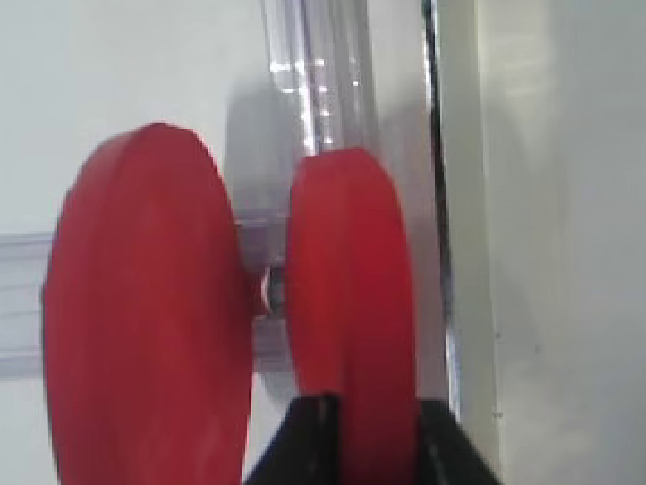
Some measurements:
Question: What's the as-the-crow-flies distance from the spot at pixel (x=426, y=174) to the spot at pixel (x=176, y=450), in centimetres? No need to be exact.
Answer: 8

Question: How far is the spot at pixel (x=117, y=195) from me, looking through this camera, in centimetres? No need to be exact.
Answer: 13

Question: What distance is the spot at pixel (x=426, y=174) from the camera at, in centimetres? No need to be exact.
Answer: 19

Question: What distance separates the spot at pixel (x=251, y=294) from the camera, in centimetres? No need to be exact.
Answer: 20

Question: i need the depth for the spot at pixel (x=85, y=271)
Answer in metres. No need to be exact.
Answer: 0.12

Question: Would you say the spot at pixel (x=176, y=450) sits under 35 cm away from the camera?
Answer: yes

